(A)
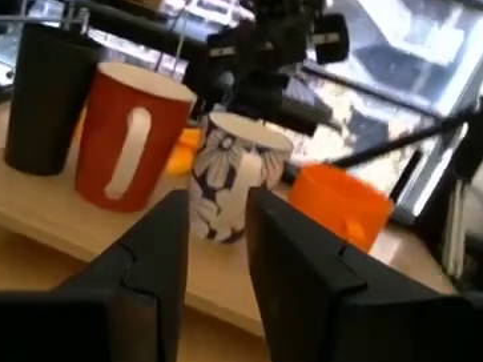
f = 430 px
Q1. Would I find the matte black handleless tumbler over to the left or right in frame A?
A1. left

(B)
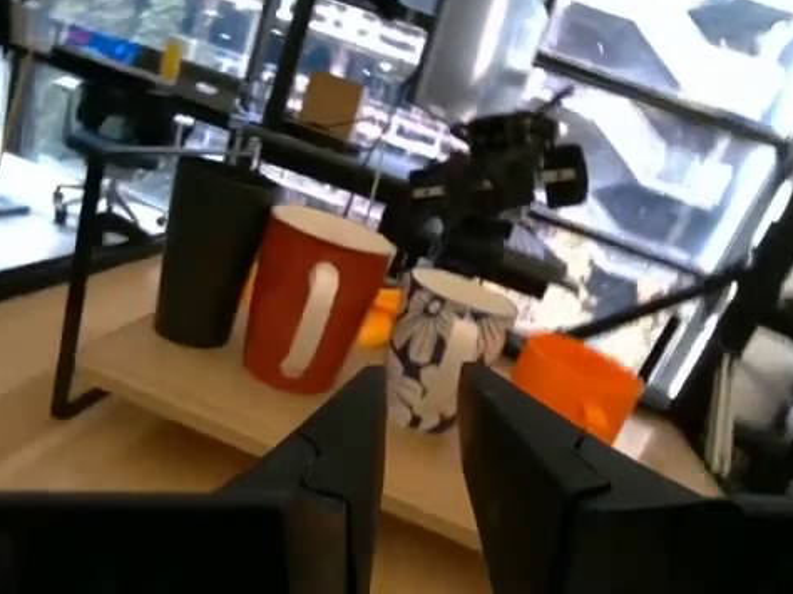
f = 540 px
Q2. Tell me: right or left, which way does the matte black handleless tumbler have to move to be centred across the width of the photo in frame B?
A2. right

